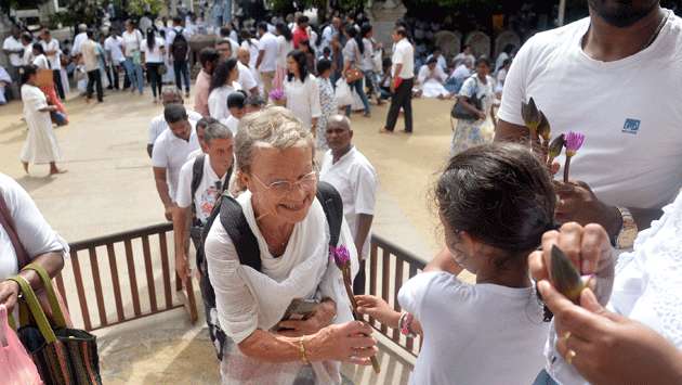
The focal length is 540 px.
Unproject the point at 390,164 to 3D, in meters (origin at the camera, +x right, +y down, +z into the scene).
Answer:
(0.73, -0.42, 7.99)

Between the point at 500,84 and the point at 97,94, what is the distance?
8.98m

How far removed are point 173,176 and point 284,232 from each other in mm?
2784

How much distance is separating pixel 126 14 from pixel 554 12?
15.2 metres

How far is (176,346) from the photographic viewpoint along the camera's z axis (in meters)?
3.76

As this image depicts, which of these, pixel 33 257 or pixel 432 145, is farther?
pixel 432 145

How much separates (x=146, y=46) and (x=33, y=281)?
10.9 meters

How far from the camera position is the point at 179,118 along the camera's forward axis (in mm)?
4258

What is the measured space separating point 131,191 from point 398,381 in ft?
16.1

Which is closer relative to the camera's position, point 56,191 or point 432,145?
point 56,191

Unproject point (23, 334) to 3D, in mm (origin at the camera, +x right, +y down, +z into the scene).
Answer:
(-1197, 534, 2033)

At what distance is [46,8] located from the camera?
1695 cm

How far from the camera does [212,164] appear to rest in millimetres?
3402

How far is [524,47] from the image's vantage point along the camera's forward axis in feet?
5.82

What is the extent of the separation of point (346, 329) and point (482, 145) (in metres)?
0.73

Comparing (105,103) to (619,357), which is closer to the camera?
(619,357)

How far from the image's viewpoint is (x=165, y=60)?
1283 cm

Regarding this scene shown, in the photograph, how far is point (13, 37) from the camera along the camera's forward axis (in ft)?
42.7

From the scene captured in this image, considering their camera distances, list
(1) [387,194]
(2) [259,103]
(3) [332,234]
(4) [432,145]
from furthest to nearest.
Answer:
(4) [432,145] > (1) [387,194] > (2) [259,103] > (3) [332,234]

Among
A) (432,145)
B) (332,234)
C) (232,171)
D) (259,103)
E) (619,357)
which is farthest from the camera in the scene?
(432,145)

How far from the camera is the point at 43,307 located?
2.11 metres

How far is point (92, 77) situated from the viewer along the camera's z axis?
1238 centimetres

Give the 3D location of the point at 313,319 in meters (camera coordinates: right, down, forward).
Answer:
(-0.10, 0.45, 1.93)
